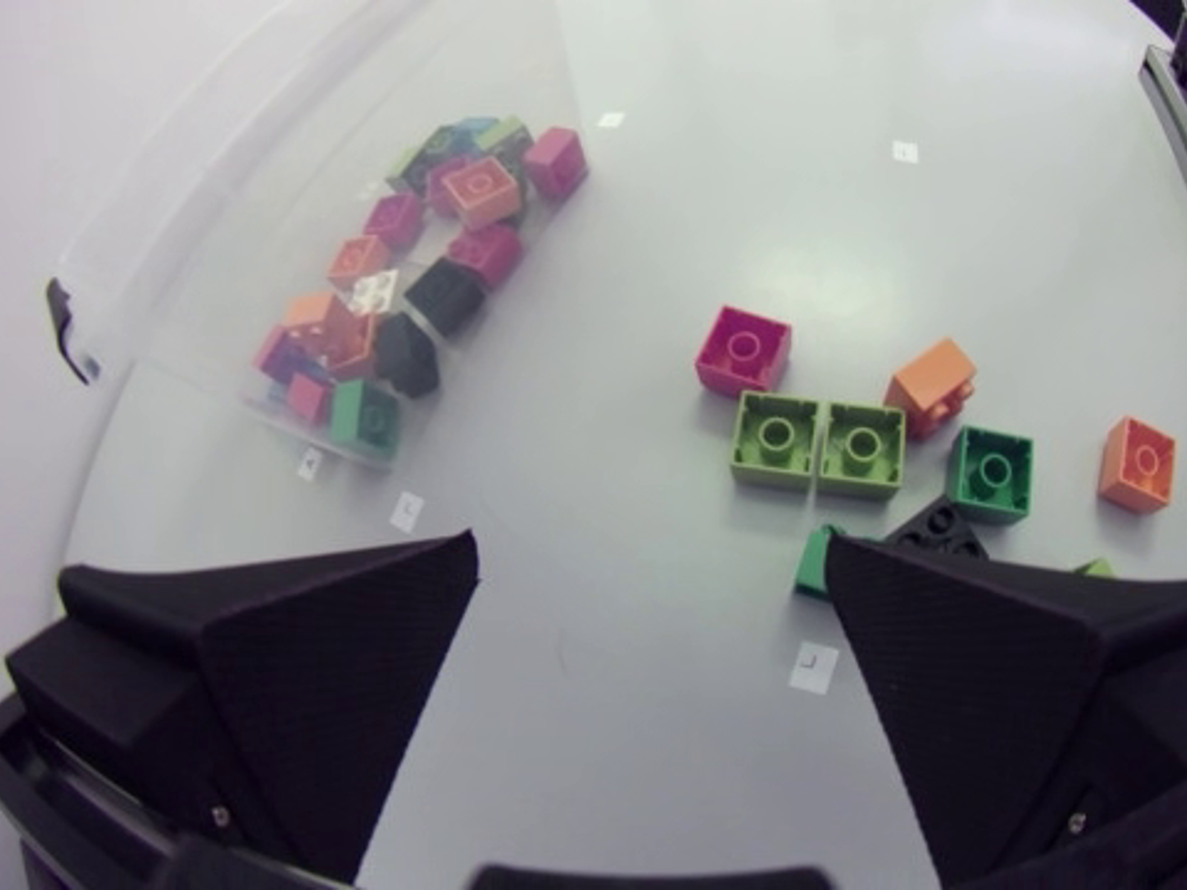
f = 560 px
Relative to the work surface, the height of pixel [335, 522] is 0cm.
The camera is 22cm above the work surface.
